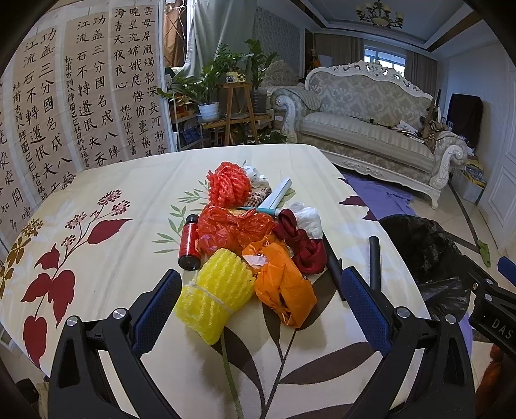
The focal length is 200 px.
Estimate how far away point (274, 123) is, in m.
2.774
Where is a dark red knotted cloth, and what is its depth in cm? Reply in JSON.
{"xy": [301, 244], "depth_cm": 18.8}
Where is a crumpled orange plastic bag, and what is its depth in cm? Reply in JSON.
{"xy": [284, 286], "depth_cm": 13.8}
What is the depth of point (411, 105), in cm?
140.3
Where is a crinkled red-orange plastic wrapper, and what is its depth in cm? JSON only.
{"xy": [233, 227], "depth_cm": 19.3}
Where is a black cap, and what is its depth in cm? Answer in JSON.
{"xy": [192, 219], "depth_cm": 22.6}
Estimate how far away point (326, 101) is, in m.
1.889
